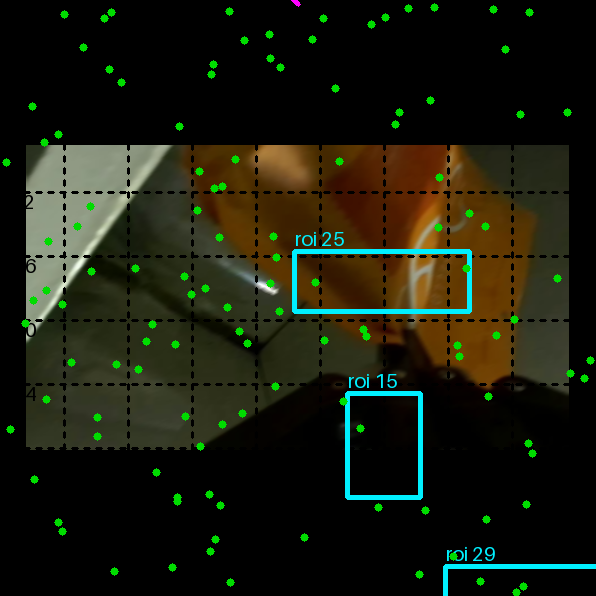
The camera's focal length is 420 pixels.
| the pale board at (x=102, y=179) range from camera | 111 millimetres |
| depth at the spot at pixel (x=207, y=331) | 477 millimetres |
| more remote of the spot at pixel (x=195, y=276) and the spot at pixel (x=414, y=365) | the spot at pixel (x=195, y=276) |
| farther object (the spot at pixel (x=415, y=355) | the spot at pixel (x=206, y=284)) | the spot at pixel (x=206, y=284) |
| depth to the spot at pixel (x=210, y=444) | 96 millimetres |
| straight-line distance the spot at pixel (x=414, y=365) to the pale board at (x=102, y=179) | 105 millimetres |
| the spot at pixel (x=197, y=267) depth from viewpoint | 437 millimetres |
